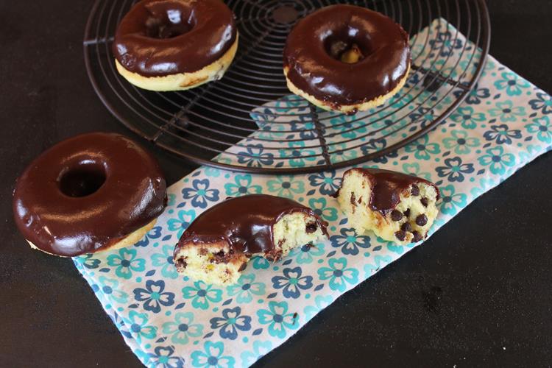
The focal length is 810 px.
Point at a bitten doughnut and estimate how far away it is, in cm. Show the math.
Position in the image: (244, 235)
Endpoints: (174, 259), (313, 213)
Apparent span = √((313 - 174)² + (259 - 213)²) = 146 px
Real span ≈ 7.5 cm
Distance = focal length · real span / apparent span = 810 · 7.5 / 146 = 41.6 cm
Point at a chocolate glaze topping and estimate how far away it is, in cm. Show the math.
Position in the image: (87, 194)
Endpoints: (15, 218), (160, 171)
Apparent span = √((160 - 15)² + (218 - 171)²) = 152 px
Real span ≈ 7.9 cm
Distance = focal length · real span / apparent span = 810 · 7.9 / 152 = 42.1 cm
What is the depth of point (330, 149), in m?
0.468
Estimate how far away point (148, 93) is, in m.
0.501
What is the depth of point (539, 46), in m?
0.524
